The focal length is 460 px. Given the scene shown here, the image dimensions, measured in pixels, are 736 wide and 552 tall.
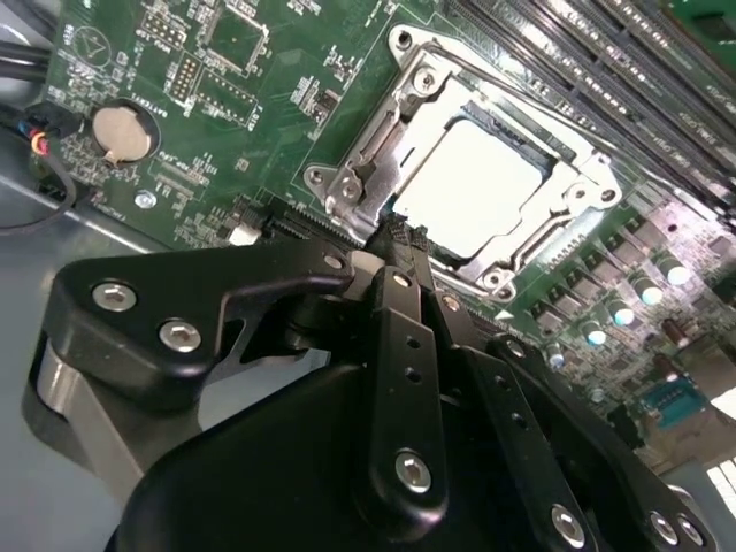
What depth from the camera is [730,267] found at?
18.4 centimetres

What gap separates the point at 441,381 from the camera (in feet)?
0.34

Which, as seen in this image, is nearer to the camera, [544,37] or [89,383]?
[89,383]

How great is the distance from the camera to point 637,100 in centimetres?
14.9

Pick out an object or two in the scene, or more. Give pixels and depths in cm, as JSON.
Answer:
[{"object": "cpu cover", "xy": [581, 185], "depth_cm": 16.2}]

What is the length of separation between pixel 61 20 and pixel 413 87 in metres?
0.12

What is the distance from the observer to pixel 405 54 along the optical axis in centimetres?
14.5

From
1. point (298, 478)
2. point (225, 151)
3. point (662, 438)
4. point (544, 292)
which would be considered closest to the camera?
point (298, 478)

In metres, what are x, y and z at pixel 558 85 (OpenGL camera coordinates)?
(0.063, 0.061, -0.147)

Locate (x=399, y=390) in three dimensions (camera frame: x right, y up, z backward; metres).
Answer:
(0.006, -0.020, -0.077)

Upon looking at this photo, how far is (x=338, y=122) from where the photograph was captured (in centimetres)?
16.0

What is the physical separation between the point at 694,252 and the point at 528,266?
0.07 m

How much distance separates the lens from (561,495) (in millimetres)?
70

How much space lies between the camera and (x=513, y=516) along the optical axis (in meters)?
0.07

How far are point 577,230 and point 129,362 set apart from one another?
0.17 metres

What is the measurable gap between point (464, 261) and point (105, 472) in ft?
0.48

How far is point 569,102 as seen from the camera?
5.92 inches

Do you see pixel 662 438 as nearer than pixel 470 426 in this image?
No
